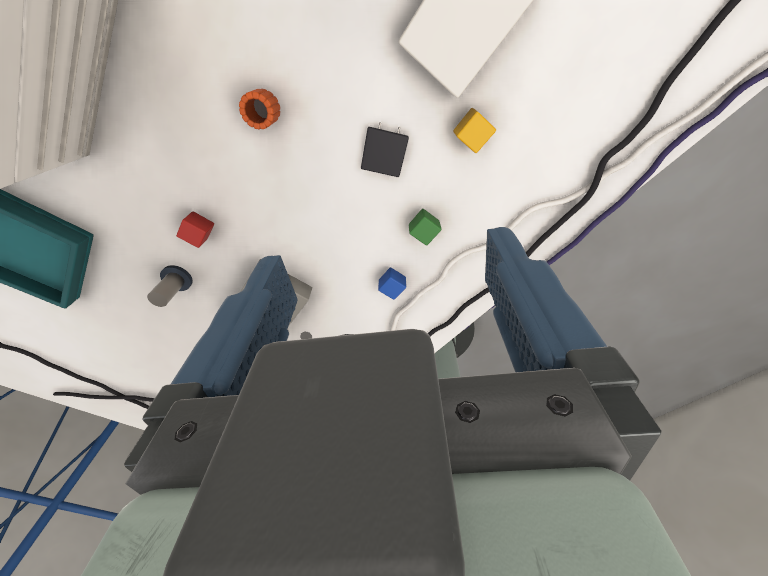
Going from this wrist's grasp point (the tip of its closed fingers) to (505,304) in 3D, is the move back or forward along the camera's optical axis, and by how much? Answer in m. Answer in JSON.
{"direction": "back", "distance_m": 0.033}

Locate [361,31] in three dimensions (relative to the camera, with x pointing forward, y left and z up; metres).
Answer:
(0.292, 0.020, 0.229)

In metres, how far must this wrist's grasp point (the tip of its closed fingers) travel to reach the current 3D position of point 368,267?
0.287

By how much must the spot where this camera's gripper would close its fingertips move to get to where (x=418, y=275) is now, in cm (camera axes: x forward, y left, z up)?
(29.2, -4.7, 0.7)

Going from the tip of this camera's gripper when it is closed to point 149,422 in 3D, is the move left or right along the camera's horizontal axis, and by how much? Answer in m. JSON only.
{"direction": "left", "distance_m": 0.064}

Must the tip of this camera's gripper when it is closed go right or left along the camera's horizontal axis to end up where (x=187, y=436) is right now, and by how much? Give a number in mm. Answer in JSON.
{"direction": "left", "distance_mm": 43}

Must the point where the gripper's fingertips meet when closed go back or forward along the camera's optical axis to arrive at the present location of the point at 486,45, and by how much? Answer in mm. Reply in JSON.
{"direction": "forward", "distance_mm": 118}

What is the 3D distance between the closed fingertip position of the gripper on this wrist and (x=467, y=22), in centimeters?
24.3

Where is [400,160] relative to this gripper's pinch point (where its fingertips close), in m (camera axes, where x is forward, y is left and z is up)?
(0.194, -0.017, 0.127)

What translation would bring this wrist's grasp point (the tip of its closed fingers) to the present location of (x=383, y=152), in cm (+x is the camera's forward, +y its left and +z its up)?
(19.0, 0.1, 13.4)

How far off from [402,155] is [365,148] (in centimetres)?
4.0

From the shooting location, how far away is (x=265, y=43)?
298 millimetres

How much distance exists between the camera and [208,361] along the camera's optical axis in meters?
0.102

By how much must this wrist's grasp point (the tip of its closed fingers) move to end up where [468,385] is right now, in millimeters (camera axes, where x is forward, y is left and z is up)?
(-87, -18, -31)

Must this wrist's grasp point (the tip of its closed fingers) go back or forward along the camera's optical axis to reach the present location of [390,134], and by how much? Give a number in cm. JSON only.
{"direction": "forward", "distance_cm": 17.9}

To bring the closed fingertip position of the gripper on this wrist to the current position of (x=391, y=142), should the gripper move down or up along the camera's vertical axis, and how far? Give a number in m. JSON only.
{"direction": "up", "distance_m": 0.142}

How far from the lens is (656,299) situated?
1406 mm

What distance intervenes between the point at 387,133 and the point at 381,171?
1.55 inches

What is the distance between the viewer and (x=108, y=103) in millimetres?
329
